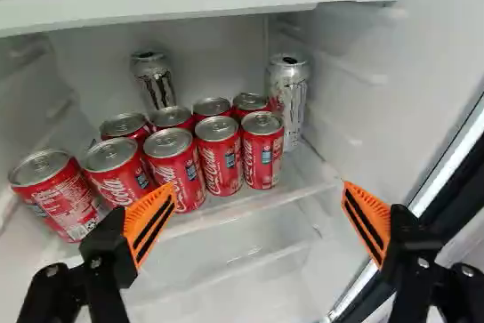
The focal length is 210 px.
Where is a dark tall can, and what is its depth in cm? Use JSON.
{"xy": [153, 82], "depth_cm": 33.6}
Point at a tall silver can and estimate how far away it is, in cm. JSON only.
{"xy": [288, 97], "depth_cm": 31.7}
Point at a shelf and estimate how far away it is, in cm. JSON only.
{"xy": [230, 211], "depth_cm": 27.9}
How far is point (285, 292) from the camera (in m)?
0.519
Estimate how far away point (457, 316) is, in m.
0.093
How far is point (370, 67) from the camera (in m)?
0.233
